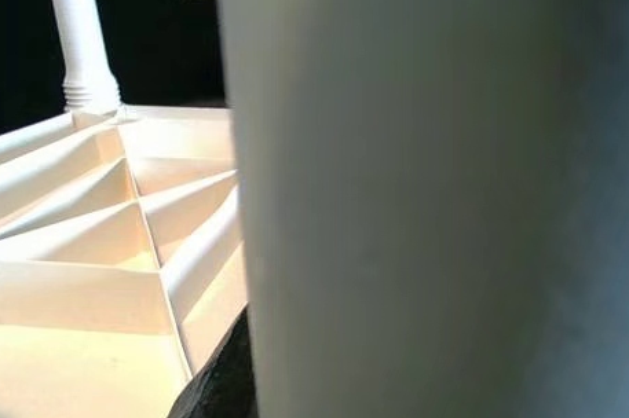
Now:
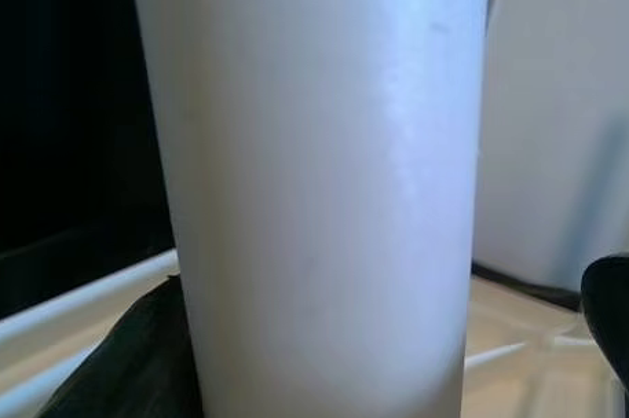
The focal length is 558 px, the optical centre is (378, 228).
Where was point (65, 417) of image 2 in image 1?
on the gripper
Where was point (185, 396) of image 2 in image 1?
on the gripper
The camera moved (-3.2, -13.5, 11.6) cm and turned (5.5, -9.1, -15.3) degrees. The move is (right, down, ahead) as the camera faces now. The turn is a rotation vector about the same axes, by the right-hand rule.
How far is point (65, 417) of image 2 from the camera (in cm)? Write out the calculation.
Same point in image 1: it moves with the camera, so can't triangulate
Estimated depth ≈ 6.1 cm
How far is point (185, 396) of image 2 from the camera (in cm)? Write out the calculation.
Same point in image 1: it moves with the camera, so can't triangulate
Estimated depth ≈ 6.9 cm
